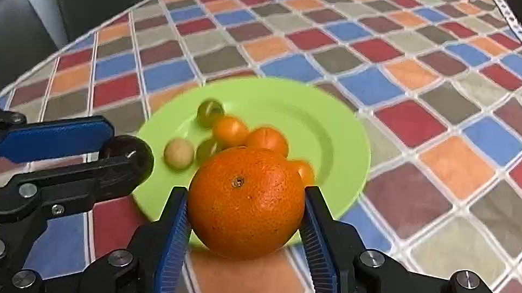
- Would the orange @ (247, 192) make it through a 1.6 cm-wide passage? Answer yes or no.
- no
- Which of the orange @ (247, 192) and the green plate @ (322, 131) is at the greater distance from the camera?
- the green plate
